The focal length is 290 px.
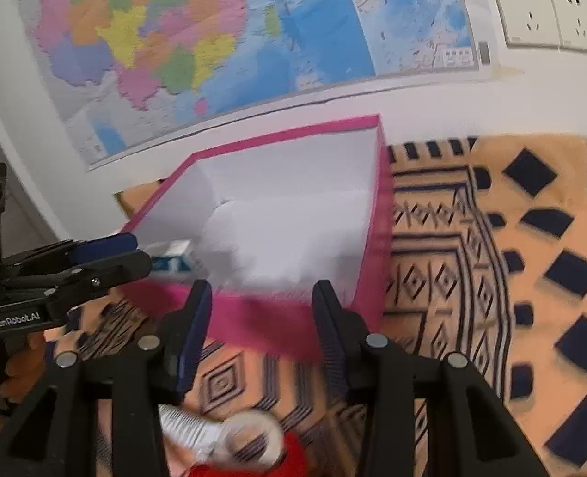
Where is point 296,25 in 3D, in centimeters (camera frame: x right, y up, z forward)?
(1.1, 25.6, 27.4)

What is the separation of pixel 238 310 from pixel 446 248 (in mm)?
220

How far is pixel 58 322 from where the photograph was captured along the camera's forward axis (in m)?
0.100

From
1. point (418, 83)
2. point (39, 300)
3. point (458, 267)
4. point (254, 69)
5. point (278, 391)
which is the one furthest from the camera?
point (254, 69)

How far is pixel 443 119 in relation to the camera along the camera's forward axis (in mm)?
298

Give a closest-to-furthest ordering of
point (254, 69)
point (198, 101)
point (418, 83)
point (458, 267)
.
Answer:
1. point (458, 267)
2. point (418, 83)
3. point (254, 69)
4. point (198, 101)

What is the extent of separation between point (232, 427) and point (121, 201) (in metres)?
0.618

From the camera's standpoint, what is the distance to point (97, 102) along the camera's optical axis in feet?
1.511

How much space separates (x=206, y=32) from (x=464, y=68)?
0.343 metres

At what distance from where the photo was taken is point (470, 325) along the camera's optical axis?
201mm

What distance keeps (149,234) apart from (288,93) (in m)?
0.268

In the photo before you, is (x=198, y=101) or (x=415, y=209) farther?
(x=198, y=101)

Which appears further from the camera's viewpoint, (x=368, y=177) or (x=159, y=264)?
(x=368, y=177)

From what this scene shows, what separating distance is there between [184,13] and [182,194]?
0.916ft

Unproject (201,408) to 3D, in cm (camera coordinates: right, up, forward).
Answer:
(-7.9, -16.0, 22.0)

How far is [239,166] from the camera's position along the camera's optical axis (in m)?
0.405

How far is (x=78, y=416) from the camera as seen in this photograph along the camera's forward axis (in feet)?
0.145

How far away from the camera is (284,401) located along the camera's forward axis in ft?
0.690

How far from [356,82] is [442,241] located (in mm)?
212

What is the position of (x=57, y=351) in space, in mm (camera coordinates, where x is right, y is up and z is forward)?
(-371, -196, 313)

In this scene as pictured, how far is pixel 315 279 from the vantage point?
29.6 cm

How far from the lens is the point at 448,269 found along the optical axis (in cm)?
25.3

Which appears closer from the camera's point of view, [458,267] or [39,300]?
[39,300]
